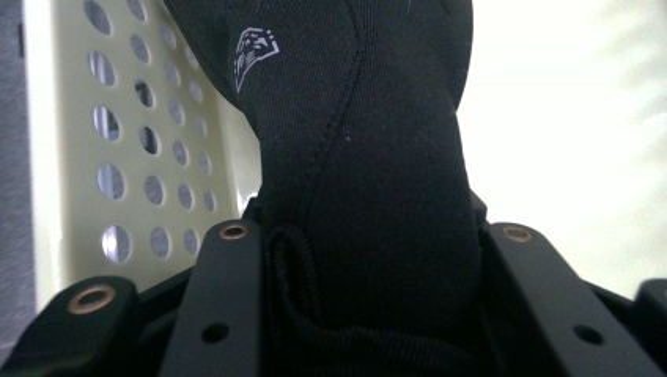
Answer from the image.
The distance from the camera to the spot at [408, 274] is 6.9 cm.
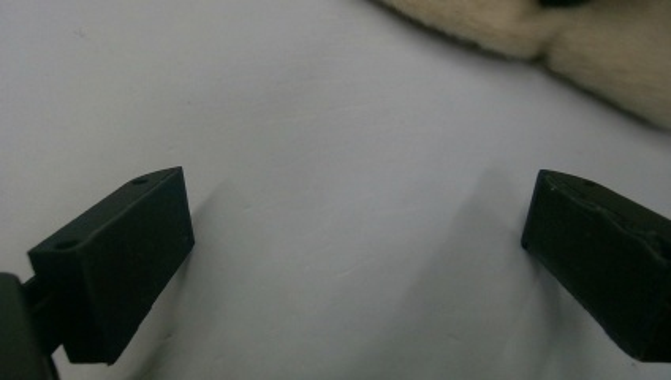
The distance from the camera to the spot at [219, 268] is 9.4 cm.
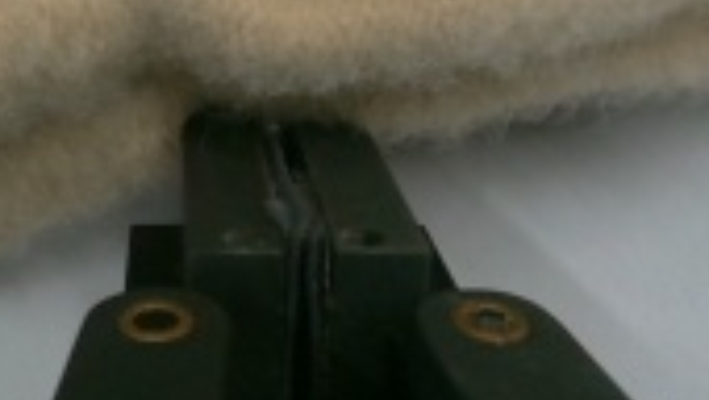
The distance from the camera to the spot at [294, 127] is 9.6 cm.
